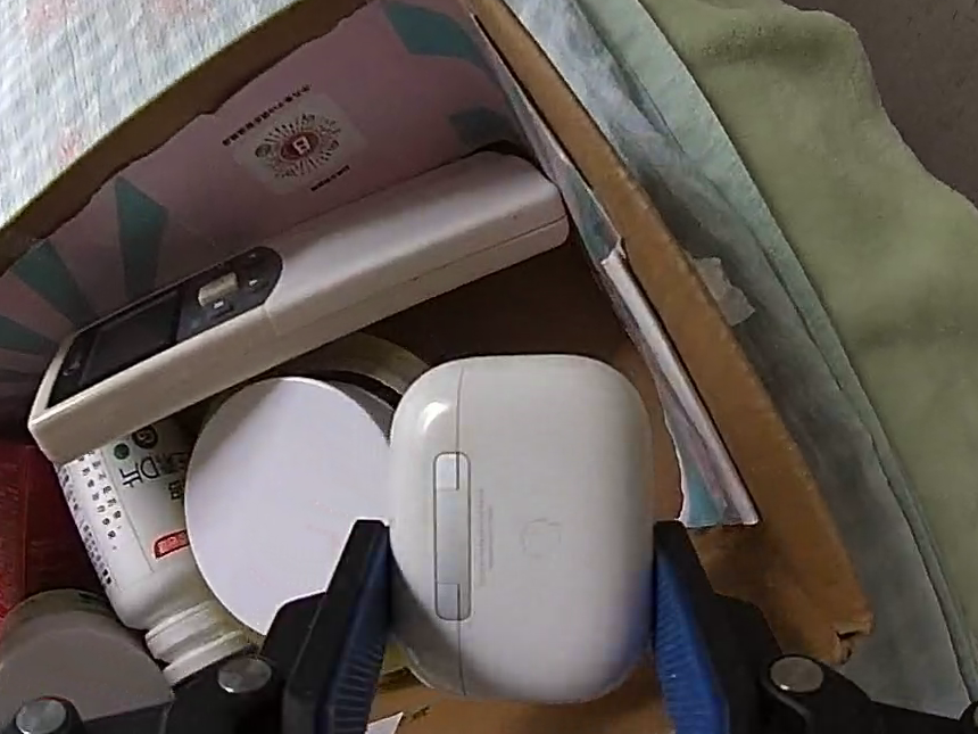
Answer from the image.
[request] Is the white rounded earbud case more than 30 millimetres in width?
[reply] Yes.
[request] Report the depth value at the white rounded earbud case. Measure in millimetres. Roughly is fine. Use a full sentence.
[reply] Looking through the camera, the white rounded earbud case is about 107 millimetres away.
